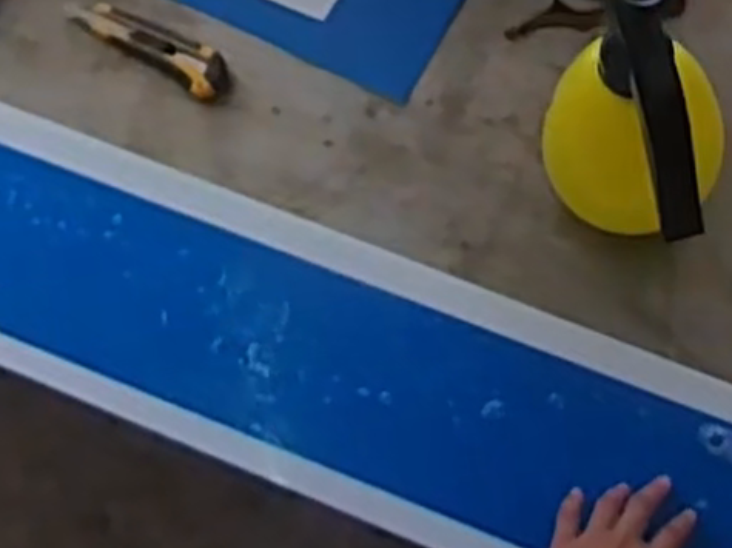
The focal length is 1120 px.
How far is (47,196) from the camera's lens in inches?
39.43

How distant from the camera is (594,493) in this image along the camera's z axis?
33.37 inches

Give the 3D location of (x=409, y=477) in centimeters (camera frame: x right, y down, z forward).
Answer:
(3.6, 15.6, 87.8)

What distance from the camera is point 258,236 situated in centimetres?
95.0

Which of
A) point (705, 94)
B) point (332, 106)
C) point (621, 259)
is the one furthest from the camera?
point (332, 106)

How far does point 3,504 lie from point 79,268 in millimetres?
800

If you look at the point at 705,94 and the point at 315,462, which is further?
the point at 315,462

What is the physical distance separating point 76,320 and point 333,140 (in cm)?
25.1

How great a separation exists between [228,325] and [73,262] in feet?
0.48

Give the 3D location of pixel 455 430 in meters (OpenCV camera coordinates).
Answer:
(0.071, 0.121, 0.880)

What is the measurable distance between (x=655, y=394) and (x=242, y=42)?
0.47m

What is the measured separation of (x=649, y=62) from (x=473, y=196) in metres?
0.29

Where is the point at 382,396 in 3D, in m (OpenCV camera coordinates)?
(0.016, 0.095, 0.891)

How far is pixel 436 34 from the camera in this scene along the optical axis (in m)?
0.98

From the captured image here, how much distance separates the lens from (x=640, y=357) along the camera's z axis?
865 mm

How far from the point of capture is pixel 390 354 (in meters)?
0.90

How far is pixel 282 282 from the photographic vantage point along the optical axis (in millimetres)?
929

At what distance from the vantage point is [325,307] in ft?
3.01

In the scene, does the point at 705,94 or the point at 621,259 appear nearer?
the point at 705,94

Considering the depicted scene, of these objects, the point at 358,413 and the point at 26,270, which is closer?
the point at 358,413

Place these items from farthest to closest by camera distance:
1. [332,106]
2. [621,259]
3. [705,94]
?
[332,106] → [621,259] → [705,94]

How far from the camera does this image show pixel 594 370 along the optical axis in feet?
2.85

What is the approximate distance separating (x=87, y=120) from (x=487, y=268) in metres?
0.38
